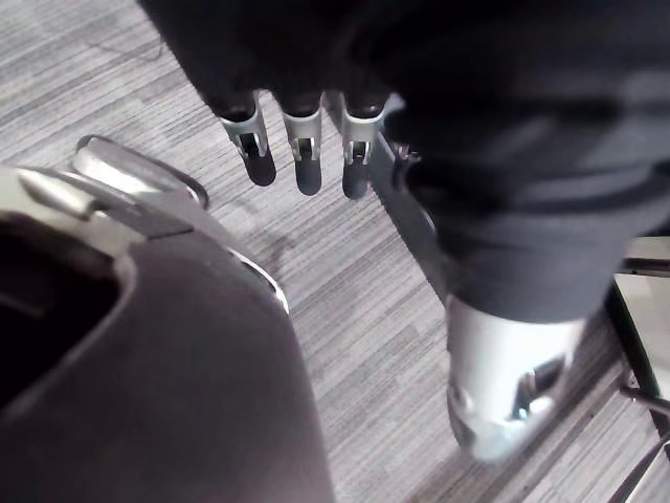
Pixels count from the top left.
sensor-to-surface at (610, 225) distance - 6.2 cm
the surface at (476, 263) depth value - 7.5 cm
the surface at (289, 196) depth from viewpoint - 55.9 cm
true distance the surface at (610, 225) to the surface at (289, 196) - 52.9 cm
